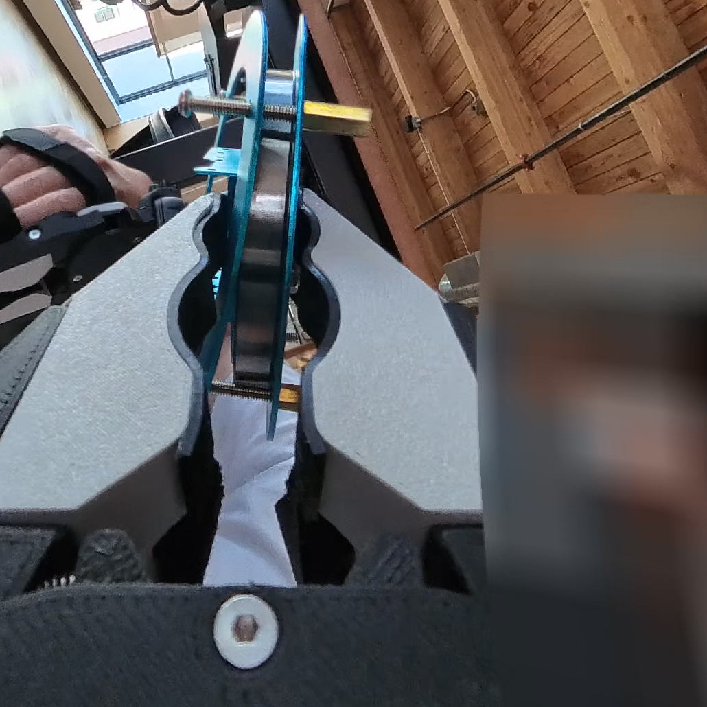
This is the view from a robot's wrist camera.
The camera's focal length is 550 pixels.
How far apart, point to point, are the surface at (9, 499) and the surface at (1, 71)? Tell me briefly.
Somewhere around 406.3 cm.

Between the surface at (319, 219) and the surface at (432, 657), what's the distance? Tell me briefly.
approx 8.1 cm

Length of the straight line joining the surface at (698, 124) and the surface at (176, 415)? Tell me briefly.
About 342.1 cm apart.

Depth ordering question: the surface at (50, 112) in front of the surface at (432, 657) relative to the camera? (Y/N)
N.

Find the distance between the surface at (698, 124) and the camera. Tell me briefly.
282.9 cm, roughly.

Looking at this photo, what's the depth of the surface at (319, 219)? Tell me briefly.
Roughly 11.5 cm from the viewpoint.

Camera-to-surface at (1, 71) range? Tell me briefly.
294.9 cm.

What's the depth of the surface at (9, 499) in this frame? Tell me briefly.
6.4 cm from the camera.

